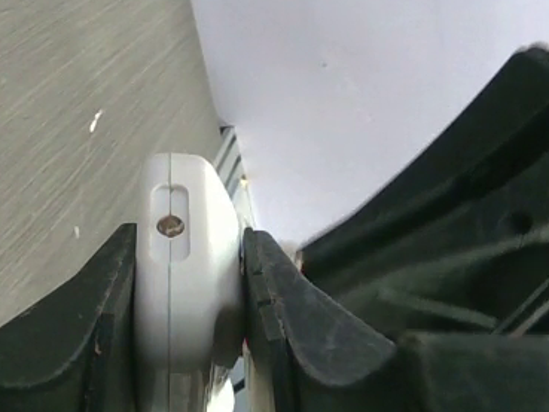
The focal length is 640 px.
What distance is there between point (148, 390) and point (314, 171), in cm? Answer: ~72.8 cm
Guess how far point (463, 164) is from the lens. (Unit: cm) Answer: About 21.5 cm from the camera.
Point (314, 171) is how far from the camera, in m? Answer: About 0.834 m from the camera.
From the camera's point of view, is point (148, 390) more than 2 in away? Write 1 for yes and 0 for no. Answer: 1
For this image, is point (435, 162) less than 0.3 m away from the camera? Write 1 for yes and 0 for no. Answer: 1
